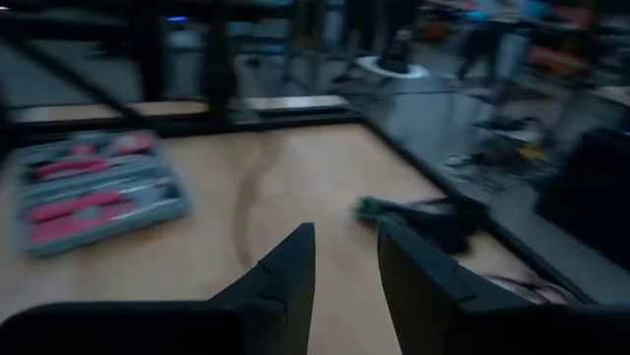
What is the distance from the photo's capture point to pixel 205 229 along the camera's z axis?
0.469 metres

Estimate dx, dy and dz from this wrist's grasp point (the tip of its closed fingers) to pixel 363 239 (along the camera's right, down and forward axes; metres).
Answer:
(0.061, 0.076, 0.392)

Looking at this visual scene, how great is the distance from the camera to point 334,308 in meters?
0.394

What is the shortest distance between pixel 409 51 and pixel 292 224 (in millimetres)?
1792

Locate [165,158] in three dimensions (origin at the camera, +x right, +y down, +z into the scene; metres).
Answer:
(-0.268, -0.036, 0.560)

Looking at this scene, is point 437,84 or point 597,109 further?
point 437,84

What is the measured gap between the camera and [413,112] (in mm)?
3212

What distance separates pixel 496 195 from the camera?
2.161 meters

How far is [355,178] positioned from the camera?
63.8 cm

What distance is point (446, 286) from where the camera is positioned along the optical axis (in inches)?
2.47

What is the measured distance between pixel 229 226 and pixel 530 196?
2.367 meters

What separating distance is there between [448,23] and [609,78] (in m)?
3.569

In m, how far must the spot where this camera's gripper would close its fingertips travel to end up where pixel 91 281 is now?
0.398

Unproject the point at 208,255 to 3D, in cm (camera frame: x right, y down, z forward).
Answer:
(-14.8, 10.4, 43.0)

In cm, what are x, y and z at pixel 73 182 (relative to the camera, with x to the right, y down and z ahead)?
(-36.8, 0.6, 47.5)

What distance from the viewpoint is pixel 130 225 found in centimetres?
43.6

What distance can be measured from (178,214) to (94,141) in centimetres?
25.0

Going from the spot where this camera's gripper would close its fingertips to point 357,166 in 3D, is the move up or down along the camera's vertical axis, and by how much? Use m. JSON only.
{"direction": "up", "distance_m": 0.045}

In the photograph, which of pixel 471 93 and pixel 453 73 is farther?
pixel 453 73

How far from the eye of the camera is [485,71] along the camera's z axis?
427.5 centimetres

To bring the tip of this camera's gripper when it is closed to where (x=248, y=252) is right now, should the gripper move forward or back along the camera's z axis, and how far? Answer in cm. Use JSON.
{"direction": "forward", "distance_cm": 33.6}

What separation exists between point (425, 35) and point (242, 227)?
609.3cm

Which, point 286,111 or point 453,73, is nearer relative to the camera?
point 286,111

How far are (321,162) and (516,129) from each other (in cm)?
262.2

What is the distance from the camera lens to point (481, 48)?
4249 millimetres

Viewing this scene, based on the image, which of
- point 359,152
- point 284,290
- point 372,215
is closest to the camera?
point 284,290

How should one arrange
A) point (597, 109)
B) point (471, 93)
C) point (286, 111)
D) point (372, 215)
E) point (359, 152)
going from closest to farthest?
point (372, 215)
point (359, 152)
point (286, 111)
point (597, 109)
point (471, 93)
